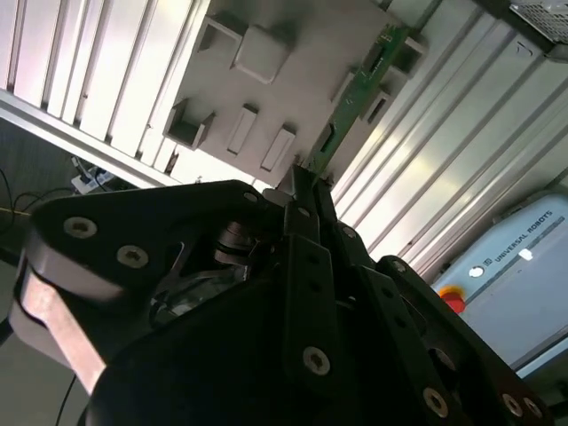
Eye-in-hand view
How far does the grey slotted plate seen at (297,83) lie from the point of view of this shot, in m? 0.366 m
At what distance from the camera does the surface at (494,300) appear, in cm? 45.4 cm
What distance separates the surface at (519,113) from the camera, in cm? 36.9 cm
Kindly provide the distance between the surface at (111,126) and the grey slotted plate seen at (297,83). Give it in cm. 22.9 cm
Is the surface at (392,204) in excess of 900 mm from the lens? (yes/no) no
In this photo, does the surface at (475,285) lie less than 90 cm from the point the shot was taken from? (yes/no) yes
